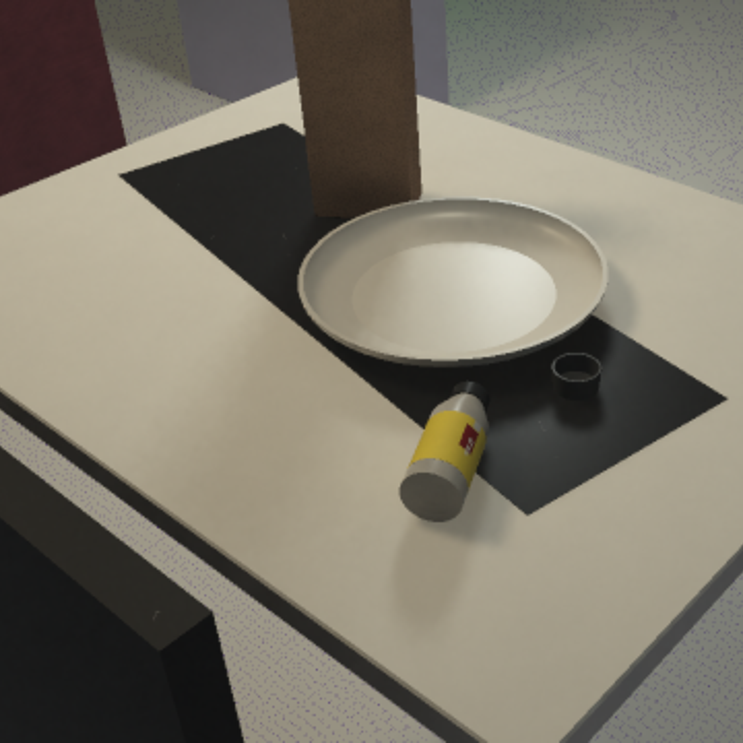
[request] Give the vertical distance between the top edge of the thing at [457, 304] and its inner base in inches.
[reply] 1.0
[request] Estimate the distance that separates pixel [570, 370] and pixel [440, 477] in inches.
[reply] 8.0
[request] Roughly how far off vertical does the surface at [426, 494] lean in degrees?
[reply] 0
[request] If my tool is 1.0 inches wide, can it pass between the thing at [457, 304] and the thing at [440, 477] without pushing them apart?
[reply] Yes
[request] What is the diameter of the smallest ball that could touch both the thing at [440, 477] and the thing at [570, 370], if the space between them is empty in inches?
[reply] 2.5
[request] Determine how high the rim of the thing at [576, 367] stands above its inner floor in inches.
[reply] 0.7
